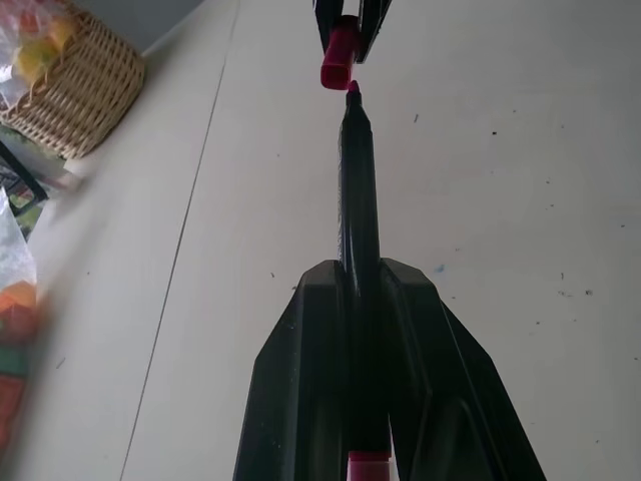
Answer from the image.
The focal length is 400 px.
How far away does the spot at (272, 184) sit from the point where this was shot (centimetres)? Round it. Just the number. 24
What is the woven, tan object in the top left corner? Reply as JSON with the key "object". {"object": "basket"}
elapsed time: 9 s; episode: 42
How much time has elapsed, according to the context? The elapsed time is 9 s.
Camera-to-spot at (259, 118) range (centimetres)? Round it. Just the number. 29
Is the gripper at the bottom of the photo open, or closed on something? Closed on something
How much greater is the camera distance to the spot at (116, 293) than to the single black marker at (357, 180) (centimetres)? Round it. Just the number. 20
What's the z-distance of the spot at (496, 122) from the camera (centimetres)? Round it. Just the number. 17
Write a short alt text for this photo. Robot grippers with a marker and cap
